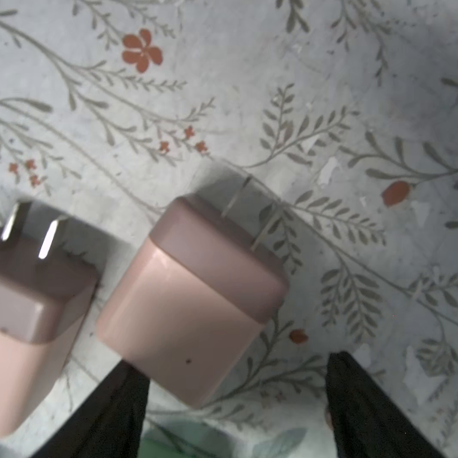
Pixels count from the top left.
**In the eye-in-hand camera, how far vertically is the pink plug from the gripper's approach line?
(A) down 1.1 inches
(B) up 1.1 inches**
(B) up 1.1 inches

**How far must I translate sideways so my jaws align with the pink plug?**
Left 0.6 inches

